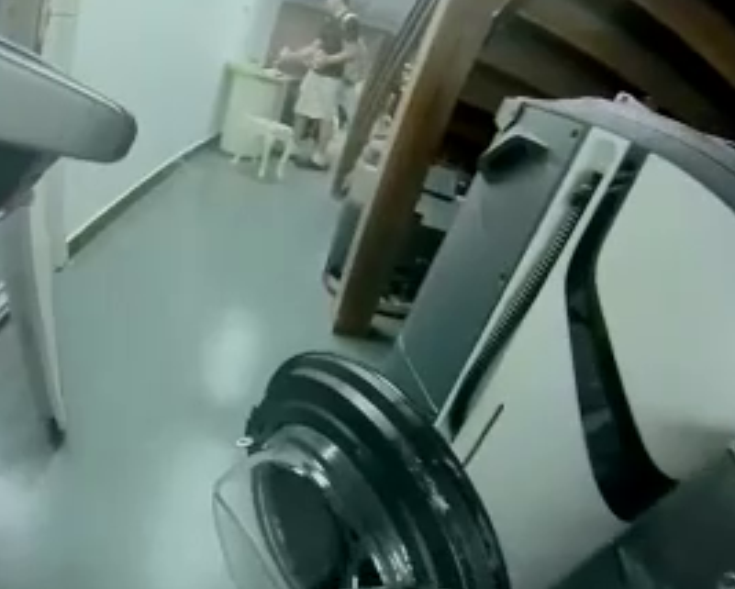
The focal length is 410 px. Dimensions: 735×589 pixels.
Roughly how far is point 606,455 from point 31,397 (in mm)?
1384

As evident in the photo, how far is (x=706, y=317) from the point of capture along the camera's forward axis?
39.0cm

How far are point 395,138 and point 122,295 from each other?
114.2 cm

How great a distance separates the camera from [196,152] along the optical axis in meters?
3.262

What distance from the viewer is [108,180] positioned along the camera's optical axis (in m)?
1.906

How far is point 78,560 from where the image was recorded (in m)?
0.693

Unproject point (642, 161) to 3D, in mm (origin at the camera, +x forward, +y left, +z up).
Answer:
(468, -342, 185)

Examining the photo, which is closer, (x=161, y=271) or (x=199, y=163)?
(x=161, y=271)

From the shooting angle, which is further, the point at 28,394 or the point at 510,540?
the point at 28,394

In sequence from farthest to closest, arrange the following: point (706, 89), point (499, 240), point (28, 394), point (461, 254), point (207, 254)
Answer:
point (207, 254) > point (706, 89) > point (28, 394) > point (461, 254) > point (499, 240)

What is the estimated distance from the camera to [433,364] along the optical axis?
2.659 ft

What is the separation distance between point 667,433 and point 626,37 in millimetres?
1368

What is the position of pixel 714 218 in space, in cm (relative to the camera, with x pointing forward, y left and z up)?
(38.4, -38.4, 10.4)

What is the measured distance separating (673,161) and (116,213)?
231.6cm

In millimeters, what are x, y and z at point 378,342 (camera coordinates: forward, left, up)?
(1755, -45, -201)

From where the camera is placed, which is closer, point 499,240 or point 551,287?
point 551,287

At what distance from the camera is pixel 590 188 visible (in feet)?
1.761

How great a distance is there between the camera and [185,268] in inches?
71.73

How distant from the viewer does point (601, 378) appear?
48.4 centimetres

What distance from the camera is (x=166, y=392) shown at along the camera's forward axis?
46.82 inches

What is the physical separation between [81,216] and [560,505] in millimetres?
2055

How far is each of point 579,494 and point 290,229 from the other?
2.283m

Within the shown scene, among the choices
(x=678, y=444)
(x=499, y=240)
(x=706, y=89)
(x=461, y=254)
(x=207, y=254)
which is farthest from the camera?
(x=207, y=254)
